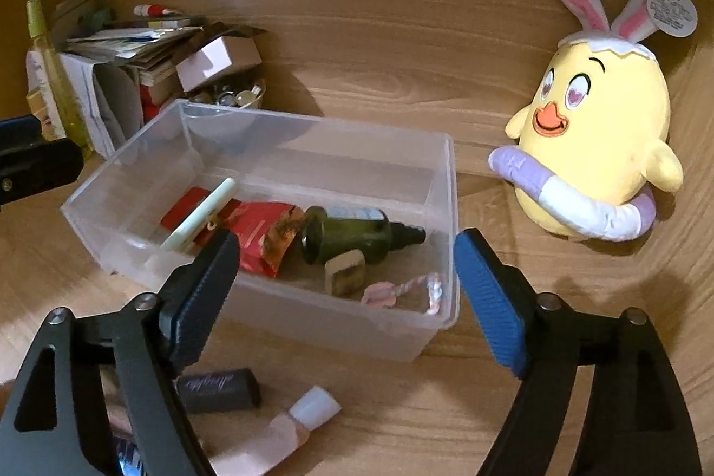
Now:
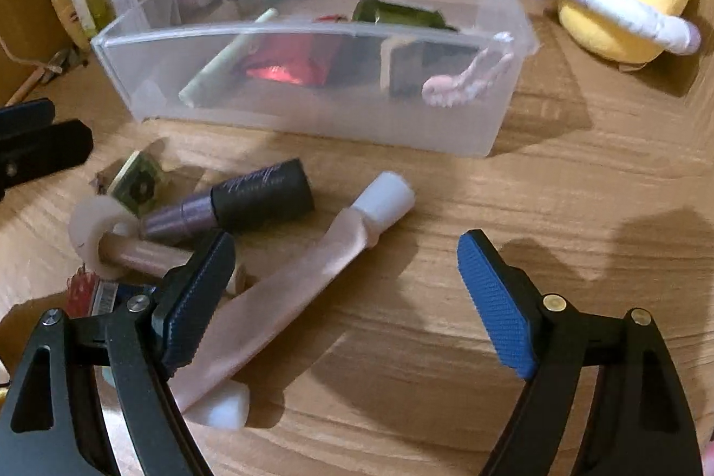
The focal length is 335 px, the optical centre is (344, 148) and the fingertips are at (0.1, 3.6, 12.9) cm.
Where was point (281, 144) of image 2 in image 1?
[232, 332]
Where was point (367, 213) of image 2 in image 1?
[300, 420]
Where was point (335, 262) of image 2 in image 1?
[274, 455]
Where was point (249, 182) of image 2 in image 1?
[208, 387]
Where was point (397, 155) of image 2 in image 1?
[332, 357]
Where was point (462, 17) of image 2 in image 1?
[407, 210]
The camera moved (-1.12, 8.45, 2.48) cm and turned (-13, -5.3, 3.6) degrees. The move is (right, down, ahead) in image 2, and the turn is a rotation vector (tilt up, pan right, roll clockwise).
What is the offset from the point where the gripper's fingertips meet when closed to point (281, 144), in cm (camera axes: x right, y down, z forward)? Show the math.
In image 1: (232, 332)
Lens distortion: too large to triangulate
Depth by eye ≈ 19.6 cm
Right of the camera = (x - centre x) × depth / focal length = (281 - 344) × 19.6 / 335 = -3.7 cm
Down from the camera = (y - centre y) × depth / focal length = (144 - 148) × 19.6 / 335 = -0.2 cm
Offset = (right, down, depth) - fingertips = (-3.7, -0.2, 19.6) - (0.1, 3.6, 12.9) = (-3.8, -3.8, 6.7) cm
Between the fingers? no
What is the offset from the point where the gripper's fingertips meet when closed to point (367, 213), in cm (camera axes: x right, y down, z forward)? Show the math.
In image 1: (300, 420)
Lens distortion: too large to triangulate
Depth by eye ≈ 13.8 cm
Right of the camera = (x - centre x) × depth / focal length = (367 - 344) × 13.8 / 335 = 0.9 cm
Down from the camera = (y - centre y) × depth / focal length = (213 - 148) × 13.8 / 335 = 2.7 cm
Offset = (right, down, depth) - fingertips = (0.9, 2.7, 13.8) - (0.1, 3.6, 12.9) = (0.8, -0.9, 0.9) cm
Between the fingers? maybe
